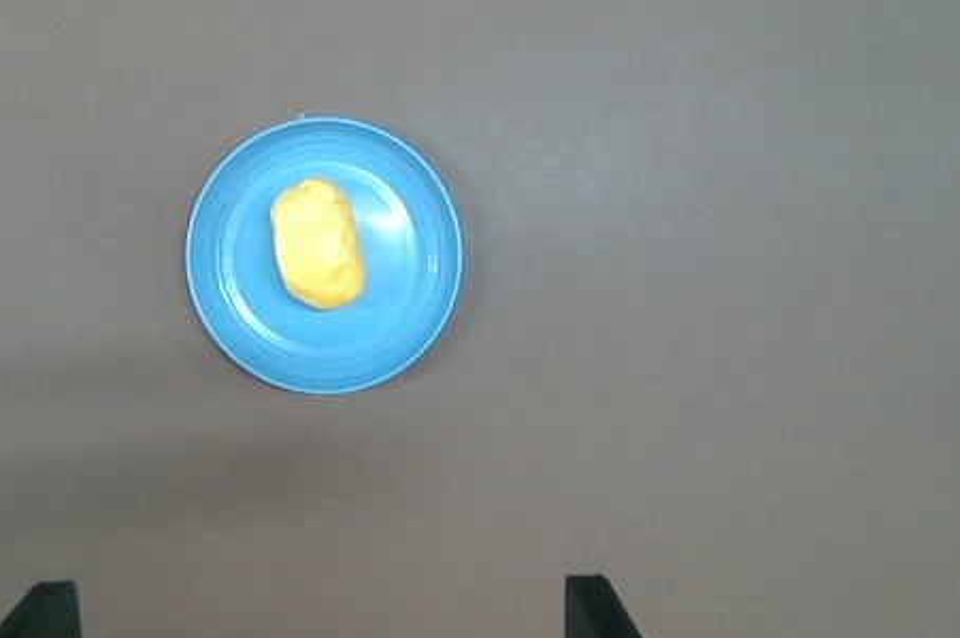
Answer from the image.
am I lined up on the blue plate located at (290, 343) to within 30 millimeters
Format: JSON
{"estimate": false}

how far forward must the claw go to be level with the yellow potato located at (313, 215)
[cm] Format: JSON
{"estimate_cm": 40.1}

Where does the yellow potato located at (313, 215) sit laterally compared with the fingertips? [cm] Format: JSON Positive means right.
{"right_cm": -2.8}

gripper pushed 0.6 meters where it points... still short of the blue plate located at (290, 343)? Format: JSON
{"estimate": false}

